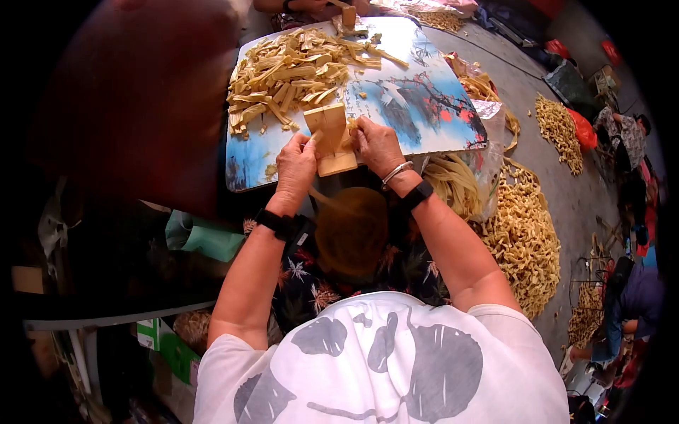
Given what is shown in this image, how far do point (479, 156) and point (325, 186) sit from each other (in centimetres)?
60.8

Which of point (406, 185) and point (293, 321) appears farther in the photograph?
point (293, 321)

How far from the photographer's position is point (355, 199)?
71.5cm

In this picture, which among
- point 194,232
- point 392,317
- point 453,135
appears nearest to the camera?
point 392,317

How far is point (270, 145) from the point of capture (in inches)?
16.36

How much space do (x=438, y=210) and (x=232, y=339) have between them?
333mm

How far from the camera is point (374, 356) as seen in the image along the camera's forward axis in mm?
238

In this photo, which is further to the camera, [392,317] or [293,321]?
[293,321]

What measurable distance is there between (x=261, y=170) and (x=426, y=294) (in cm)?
43.7

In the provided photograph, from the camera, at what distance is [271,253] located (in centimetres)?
29.7

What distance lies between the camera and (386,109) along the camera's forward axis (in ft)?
1.329

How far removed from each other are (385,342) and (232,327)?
0.669 ft

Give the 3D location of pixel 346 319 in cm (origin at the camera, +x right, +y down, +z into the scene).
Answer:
(1.1, 12.6, 29.4)

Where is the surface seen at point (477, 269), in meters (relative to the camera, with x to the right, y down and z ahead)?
(0.195, 0.054, 0.259)

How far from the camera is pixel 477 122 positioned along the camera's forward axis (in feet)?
1.258

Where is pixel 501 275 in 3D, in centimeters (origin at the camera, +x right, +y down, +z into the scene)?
(23.2, 6.4, 24.3)

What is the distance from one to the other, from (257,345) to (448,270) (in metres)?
0.296

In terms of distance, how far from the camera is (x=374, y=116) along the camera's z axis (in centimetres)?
40.4

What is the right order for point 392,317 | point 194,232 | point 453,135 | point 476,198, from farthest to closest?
point 476,198 → point 194,232 → point 453,135 → point 392,317

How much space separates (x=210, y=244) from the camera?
2.203 ft

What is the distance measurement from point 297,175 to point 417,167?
42.2 cm

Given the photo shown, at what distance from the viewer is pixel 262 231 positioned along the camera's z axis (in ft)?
0.968
